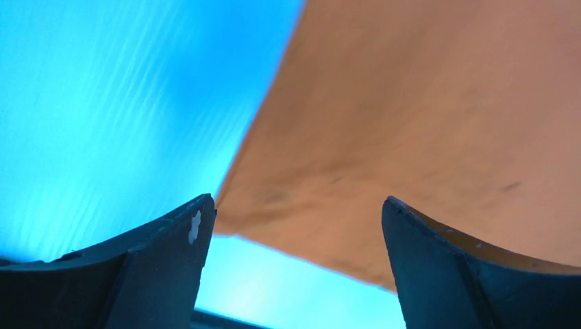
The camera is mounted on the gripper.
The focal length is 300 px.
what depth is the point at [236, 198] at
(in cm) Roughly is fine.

23cm

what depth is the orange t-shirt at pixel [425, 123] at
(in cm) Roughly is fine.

22cm

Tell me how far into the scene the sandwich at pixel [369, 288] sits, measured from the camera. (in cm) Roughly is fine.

I can't spot any sandwich.

